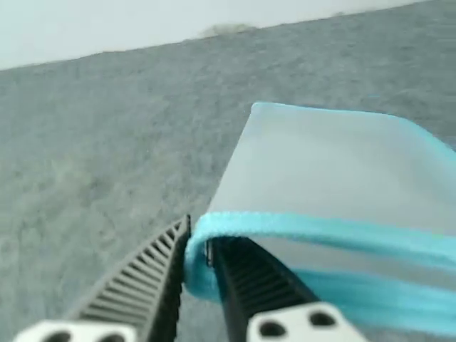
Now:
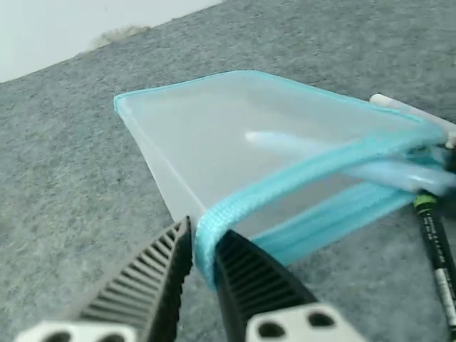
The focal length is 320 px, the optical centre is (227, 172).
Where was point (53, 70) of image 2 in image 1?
[160, 49]
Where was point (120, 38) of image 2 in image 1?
[228, 33]
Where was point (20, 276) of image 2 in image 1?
[111, 234]
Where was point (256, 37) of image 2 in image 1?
[365, 59]
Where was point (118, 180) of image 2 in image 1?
[212, 168]
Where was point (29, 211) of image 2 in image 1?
[126, 175]
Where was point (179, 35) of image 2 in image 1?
[285, 42]
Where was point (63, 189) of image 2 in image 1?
[159, 164]
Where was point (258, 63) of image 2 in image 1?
[365, 85]
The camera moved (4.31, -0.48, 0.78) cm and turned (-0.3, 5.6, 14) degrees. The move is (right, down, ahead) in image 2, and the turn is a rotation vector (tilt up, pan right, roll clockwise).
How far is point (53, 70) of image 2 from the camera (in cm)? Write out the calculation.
Match in image 1: (160, 49)
Lens distortion: small
With the camera's turn undone = (160, 49) rotated by (0.3, -5.6, -14) degrees = (97, 68)
Shift in x = 97 - 53 = 44 px
Pixels from centre = 97 - 227 = -130 px
Depth = (focal length * move right - pixels from centre * move ahead) / shift = (320 * 4.31 - (-130) * 0.78) / 44 = (1379.2 - (-101.4)) / 44 = 1480.6 / 44 = 33.6 cm
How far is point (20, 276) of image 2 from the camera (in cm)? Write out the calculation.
Match in image 1: (111, 234)
Lens distortion: small
With the camera's turn undone = (111, 234) rotated by (0.3, -5.6, -14) degrees = (94, 266)
Shift in x = 94 - 20 = 74 px
Pixels from centre = 94 - 227 = -133 px
Depth = (focal length * move right - pixels from centre * move ahead) / shift = (320 * 4.31 - (-133) * 0.78) / 74 = (1379.2 - (-103.74)) / 74 = 1482.94 / 74 = 20.0 cm
